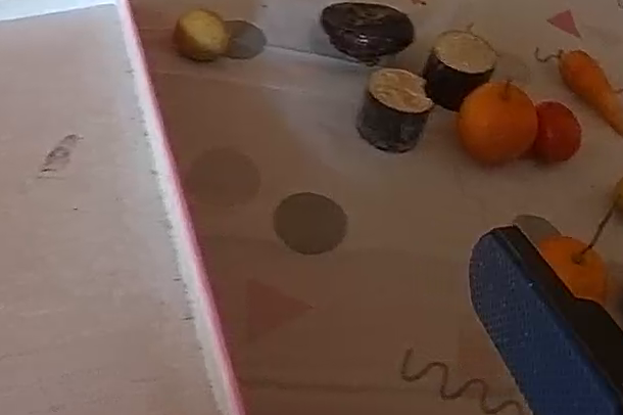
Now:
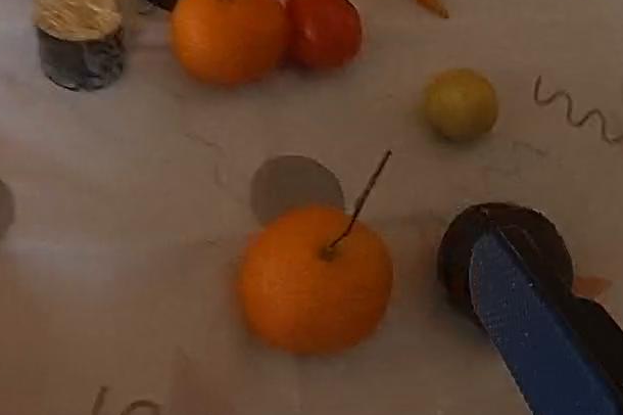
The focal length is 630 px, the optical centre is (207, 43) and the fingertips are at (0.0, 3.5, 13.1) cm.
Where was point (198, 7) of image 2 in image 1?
[486, 102]
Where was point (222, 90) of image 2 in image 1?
[487, 165]
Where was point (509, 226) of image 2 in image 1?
out of view
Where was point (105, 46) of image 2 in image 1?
[419, 120]
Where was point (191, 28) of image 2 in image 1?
[478, 116]
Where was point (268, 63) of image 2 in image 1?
[519, 151]
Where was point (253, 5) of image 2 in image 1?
[520, 107]
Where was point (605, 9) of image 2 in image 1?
out of view
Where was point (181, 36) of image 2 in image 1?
[467, 121]
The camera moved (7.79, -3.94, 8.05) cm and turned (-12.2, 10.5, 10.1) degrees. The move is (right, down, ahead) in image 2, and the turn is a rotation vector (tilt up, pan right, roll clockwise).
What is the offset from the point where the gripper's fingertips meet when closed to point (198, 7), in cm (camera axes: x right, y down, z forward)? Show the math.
Match in image 1: (486, 102)
Lens distortion: too large to triangulate
Depth ≈ 20.4 cm
Right of the camera = (x − centre x) × depth ÷ focal length = (198 − 207) × 20.4 ÷ 630 = -0.3 cm
Down from the camera = (y − centre y) × depth ÷ focal length = (7 − 43) × 20.4 ÷ 630 = -1.2 cm
Offset = (right, down, depth) − fingertips = (-0.3, -1.2, 20.4) − (0.0, 3.5, 13.1) = (-0.3, -4.7, 7.3) cm
Between the fingers? no
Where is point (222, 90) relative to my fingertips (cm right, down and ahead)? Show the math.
Match in image 1: (487, 165)
Lens distortion: too large to triangulate
Depth ≈ 21.9 cm
Right of the camera = (x − centre x) × depth ÷ focal length = (222 − 207) × 21.9 ÷ 630 = 0.5 cm
Down from the camera = (y − centre y) × depth ÷ focal length = (90 − 43) × 21.9 ÷ 630 = 1.6 cm
Offset = (right, down, depth) − fingertips = (0.5, 1.6, 21.9) − (0.0, 3.5, 13.1) = (0.5, -1.9, 8.8) cm
Between the fingers? no
